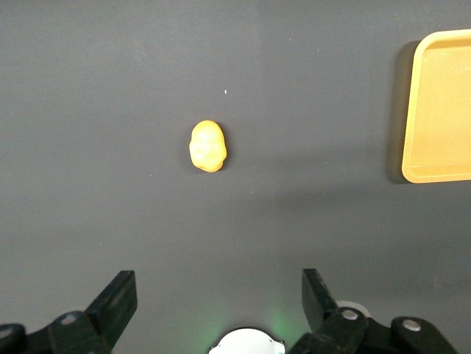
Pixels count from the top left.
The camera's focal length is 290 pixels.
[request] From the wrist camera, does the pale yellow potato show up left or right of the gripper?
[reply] Left
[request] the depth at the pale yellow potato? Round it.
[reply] 50 cm
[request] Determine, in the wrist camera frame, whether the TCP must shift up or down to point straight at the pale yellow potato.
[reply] Up
